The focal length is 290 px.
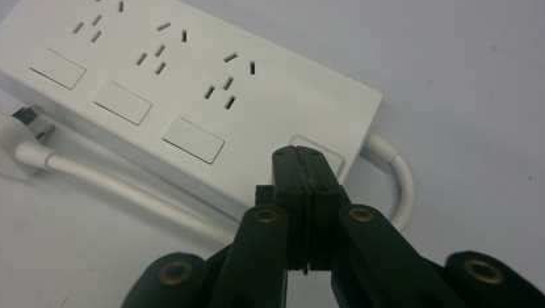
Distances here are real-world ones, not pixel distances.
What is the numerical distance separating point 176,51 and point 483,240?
0.196 metres

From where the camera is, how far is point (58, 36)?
0.523ft

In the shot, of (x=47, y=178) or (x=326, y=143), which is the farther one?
(x=47, y=178)

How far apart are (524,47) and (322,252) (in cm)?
20.3

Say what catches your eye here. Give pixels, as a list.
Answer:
- square switch [319, 148]

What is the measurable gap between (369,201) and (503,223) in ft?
0.240

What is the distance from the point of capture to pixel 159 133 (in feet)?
0.474

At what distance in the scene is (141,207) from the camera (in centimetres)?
15.9

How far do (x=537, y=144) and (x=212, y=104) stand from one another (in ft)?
0.616

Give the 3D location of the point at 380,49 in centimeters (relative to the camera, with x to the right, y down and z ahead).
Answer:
(6.9, -6.7, 18.2)

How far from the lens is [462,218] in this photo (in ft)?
0.513

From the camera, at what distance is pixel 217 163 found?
0.140 meters

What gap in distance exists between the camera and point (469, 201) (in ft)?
0.521

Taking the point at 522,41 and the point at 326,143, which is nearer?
the point at 326,143

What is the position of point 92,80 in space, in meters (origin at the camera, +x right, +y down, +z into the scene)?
(-0.097, -0.040, 0.152)

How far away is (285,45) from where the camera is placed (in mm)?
183

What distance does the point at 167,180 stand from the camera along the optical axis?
6.41 inches

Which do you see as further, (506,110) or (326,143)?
(506,110)
